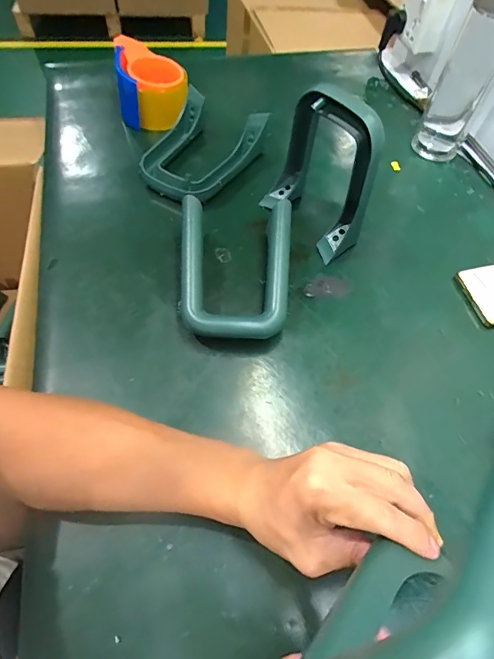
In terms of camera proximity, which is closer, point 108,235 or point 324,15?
point 108,235

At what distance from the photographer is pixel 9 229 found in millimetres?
588

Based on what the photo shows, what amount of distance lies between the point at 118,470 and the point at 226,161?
41.8cm

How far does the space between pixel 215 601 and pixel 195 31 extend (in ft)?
8.69

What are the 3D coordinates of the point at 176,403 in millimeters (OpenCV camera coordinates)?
(-65, 68, 370)

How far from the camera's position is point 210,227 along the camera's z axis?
0.49m

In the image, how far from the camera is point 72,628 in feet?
0.94

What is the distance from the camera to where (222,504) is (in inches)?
11.10

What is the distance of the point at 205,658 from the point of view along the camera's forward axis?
28.1cm

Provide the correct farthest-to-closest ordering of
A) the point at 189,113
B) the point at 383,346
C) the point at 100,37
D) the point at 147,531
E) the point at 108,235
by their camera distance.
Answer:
the point at 100,37, the point at 189,113, the point at 108,235, the point at 383,346, the point at 147,531

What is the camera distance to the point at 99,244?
1.515 ft

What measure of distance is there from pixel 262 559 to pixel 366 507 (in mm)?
120

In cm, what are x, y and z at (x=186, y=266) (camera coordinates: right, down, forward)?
(-6.2, -6.5, 40.6)

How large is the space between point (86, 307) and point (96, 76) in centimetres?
44.8

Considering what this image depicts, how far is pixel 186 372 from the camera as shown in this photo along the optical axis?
0.39m

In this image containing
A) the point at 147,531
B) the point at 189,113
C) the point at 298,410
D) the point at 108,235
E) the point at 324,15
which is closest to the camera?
the point at 147,531

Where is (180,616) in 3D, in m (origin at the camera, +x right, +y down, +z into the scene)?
(-0.048, 0.206, 0.295)

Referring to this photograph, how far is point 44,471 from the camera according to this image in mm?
280

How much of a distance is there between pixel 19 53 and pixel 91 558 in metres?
2.48

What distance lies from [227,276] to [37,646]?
0.35 m

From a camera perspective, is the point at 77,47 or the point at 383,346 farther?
the point at 77,47

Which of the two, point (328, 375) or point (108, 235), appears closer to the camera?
point (328, 375)

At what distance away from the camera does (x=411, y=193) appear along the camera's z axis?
1.809ft
